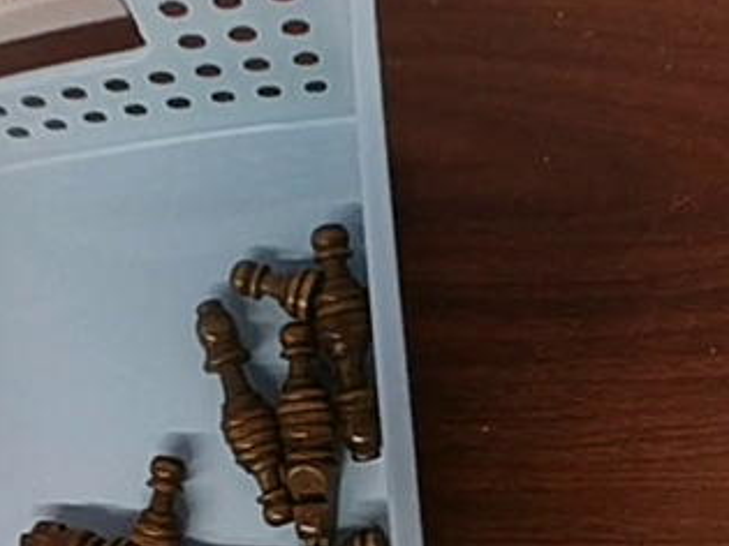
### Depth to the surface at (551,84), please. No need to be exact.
About 10 in

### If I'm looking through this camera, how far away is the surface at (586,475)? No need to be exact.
About 9 in

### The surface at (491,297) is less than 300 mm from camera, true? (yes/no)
Yes

